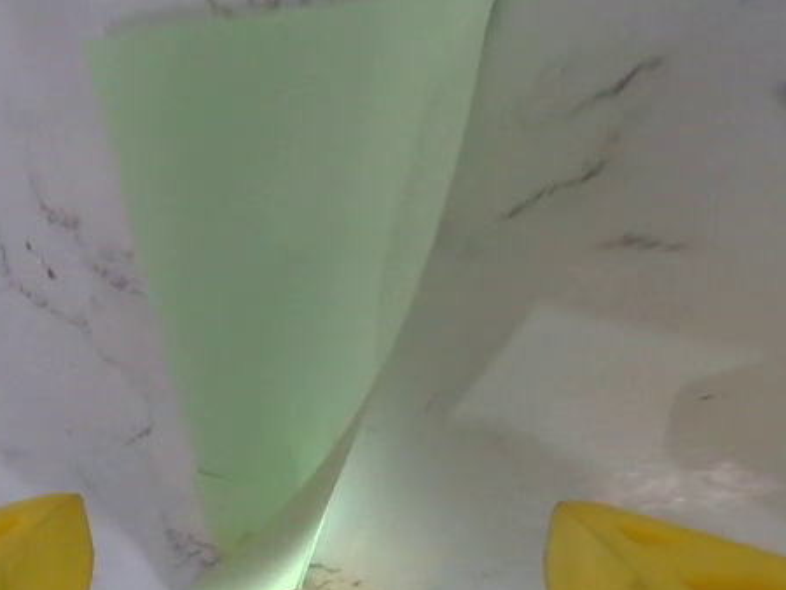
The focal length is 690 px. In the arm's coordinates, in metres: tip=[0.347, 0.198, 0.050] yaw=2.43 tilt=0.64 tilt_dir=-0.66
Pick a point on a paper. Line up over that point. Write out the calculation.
Paper: at (287, 140)
Spot straight below the gripper: (450, 397)
Gap right in the image: about -0.034 m
Gap up in the image: about 0.041 m
Image right, in the arm's axes = (cos(yaw), sin(yaw)) = (cos(2.43), sin(2.43)) = (-0.757, 0.653)
Image up, in the arm's axes = (-sin(yaw), cos(yaw)) = (-0.653, -0.757)
Move = gap right * image right + gap up * image up = -0.034 * (-0.757, 0.653) + 0.041 * (-0.653, -0.757) = (-0.001, -0.053) m
New position = tip + move = (0.347, 0.198) + (-0.001, -0.053) = (0.346, 0.145) m
Distance to move = sqrt((-0.001)^2 + (-0.053)^2) = 0.053 m
Lined up before the move (within 0.02 m)? 0.053 >= 0.02, so no
